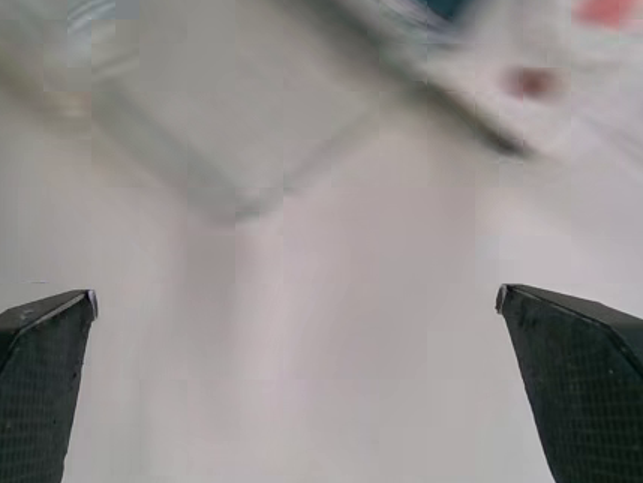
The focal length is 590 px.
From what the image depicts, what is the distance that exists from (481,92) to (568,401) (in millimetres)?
183

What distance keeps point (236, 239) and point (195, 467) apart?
0.267 ft

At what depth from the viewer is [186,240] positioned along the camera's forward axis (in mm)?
198

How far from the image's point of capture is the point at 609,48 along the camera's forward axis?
220 millimetres

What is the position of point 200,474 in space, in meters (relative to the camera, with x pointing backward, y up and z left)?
(-0.149, -0.060, 0.031)

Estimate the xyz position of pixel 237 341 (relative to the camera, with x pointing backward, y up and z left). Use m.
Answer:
(-0.182, -0.031, 0.026)

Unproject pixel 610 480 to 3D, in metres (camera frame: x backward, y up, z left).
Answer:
(-0.074, -0.029, -0.035)

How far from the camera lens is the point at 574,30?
221 millimetres

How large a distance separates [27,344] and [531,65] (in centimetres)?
21.6

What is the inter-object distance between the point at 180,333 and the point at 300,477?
55 millimetres

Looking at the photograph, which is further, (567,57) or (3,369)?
(567,57)

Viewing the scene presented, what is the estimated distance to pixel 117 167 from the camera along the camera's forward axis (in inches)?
8.10

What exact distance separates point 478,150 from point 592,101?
5.4 cm

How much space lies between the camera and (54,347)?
8.1 cm

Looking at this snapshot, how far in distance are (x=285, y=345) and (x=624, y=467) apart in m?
0.125

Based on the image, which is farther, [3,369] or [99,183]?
[99,183]

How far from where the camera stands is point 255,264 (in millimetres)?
202

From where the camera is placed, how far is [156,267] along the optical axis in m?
0.188

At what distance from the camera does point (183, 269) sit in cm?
19.1

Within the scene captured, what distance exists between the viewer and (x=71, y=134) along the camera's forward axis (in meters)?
0.207

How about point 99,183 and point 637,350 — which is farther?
point 99,183
